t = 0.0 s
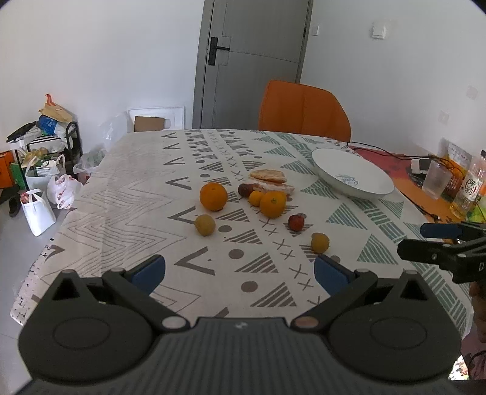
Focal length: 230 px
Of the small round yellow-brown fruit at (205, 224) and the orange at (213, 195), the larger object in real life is the orange.
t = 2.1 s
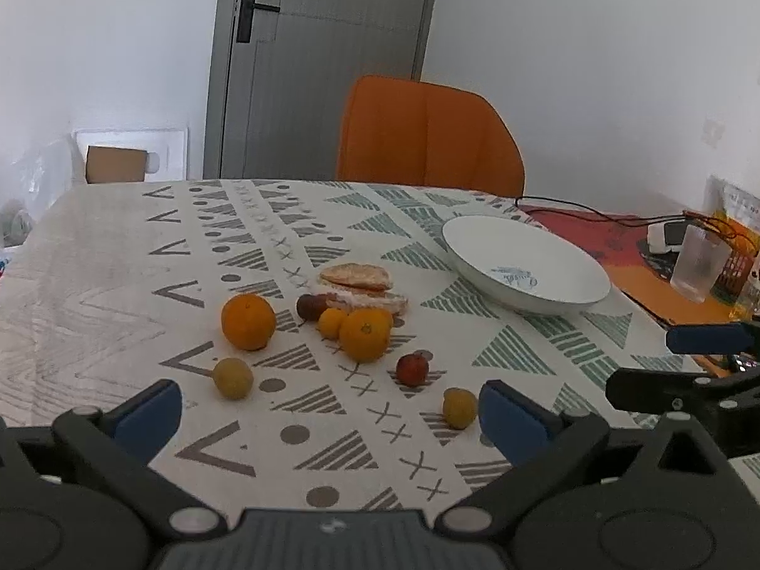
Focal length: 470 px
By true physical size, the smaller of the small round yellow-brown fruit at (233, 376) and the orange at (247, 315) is the small round yellow-brown fruit.
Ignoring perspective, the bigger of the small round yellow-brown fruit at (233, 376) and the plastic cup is the plastic cup.
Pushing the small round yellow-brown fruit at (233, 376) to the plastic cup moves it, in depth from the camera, farther
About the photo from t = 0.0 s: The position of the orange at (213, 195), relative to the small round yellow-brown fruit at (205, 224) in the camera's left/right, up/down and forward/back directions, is 0.6 centimetres to the right, 3.8 centimetres up and 3.5 centimetres forward.
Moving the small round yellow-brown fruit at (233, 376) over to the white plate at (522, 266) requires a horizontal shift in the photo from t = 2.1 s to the right.
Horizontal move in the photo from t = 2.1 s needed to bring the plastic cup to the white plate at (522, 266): left.
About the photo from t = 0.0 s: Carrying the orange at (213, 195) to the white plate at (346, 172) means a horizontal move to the right in the frame.
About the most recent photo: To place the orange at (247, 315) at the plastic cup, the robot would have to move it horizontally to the right in the image.
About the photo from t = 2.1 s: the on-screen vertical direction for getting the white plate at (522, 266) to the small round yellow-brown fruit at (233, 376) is down
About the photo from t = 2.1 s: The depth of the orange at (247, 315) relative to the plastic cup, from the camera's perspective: closer.
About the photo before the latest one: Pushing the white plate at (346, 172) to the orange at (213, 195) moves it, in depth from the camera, closer
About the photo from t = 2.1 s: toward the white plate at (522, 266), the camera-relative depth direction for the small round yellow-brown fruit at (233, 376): farther
